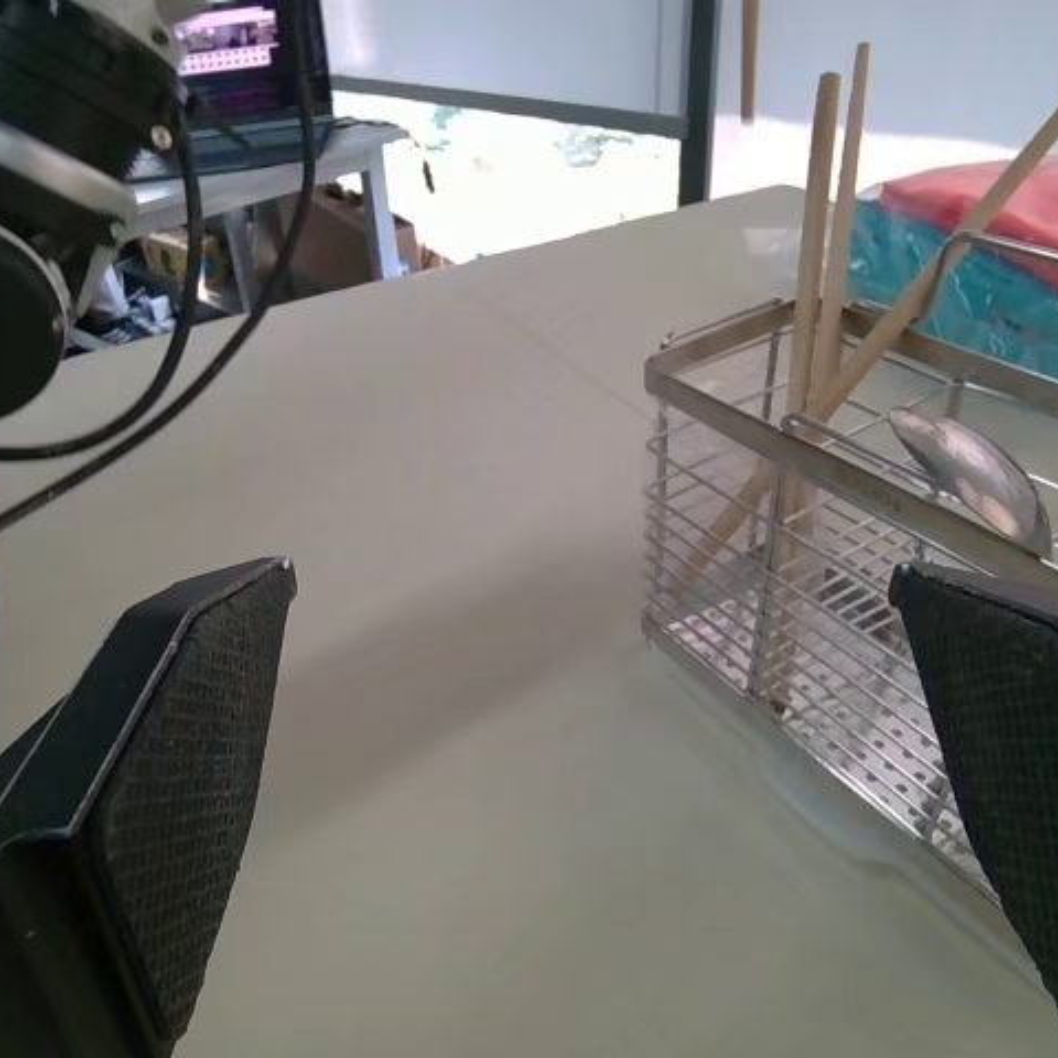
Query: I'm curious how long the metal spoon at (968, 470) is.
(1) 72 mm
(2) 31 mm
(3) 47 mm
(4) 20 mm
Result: 3
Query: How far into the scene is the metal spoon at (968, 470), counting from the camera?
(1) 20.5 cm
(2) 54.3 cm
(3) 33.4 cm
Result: 1
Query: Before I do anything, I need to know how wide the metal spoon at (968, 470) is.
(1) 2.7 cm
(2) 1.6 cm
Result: 2
